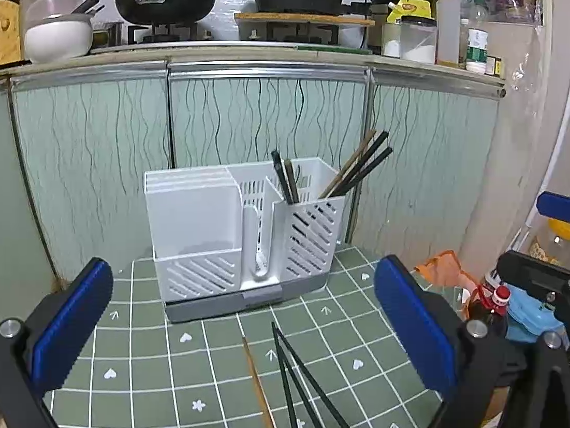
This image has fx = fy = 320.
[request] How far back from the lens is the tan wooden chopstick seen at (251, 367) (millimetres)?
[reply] 323 mm.
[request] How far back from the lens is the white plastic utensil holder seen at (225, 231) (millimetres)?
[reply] 371 mm.
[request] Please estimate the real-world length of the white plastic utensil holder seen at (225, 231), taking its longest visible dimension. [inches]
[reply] 9.3 in.
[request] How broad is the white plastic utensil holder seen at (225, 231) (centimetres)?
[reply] 16.6 cm.
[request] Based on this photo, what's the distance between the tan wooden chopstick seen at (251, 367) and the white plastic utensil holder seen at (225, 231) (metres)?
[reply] 0.167 m.
